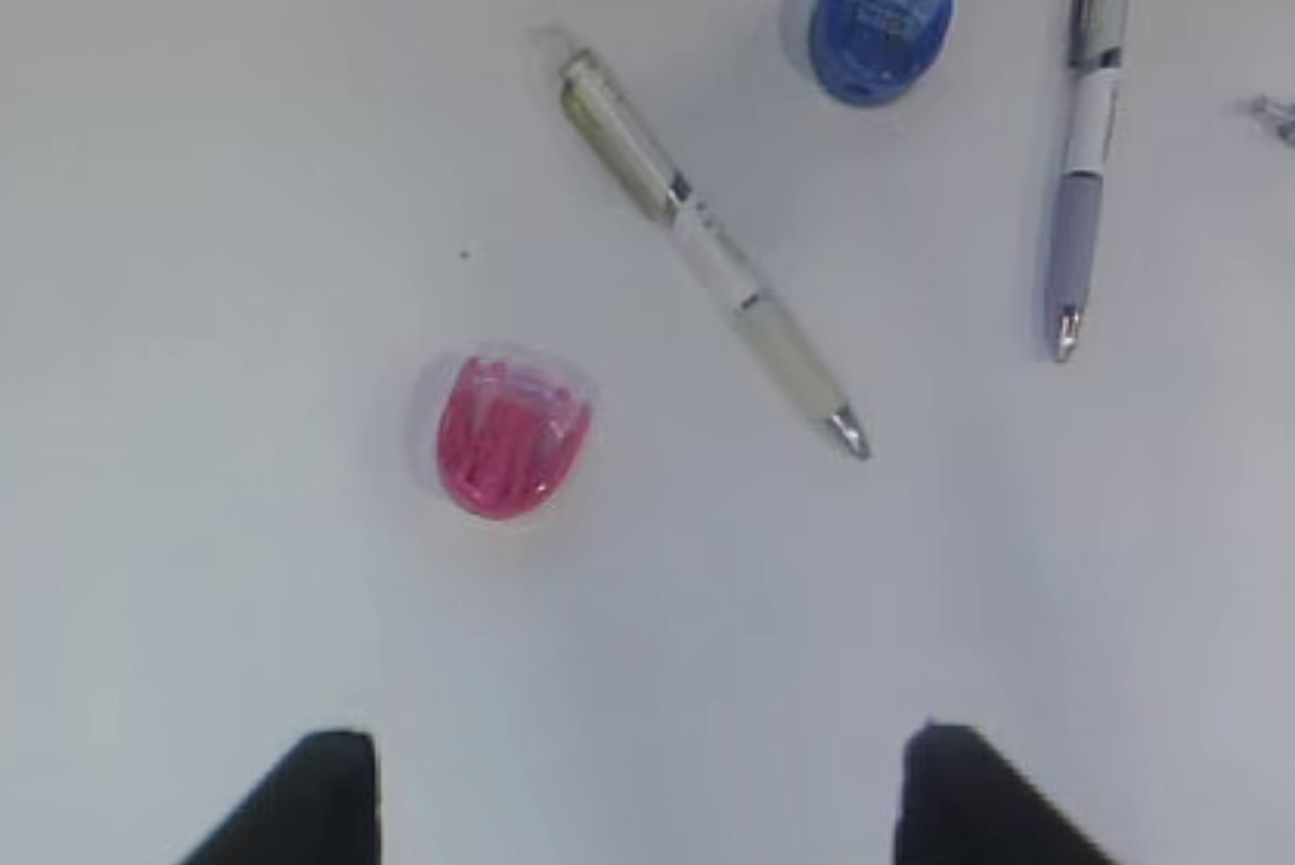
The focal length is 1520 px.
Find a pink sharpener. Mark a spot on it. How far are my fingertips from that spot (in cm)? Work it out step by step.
Where the fingertips would meet: at (640, 837), depth: about 12.0 cm
Pink sharpener: at (506, 432), depth: about 40.2 cm
Ahead = object depth - fingertip depth = 40.2 - 12.0 = 28.2 cm
Right of the fingertips: about -3.0 cm
Down from the fingertips: about -3.3 cm
Straight-line distance = sqrt(ahead^2 + right^2 + down^2) = sqrt(28.2^2 + (-3.0)^2 + (-3.3)^2) = 28.6 cm
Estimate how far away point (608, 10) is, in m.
0.437
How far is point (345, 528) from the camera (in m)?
0.405
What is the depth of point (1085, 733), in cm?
42.8
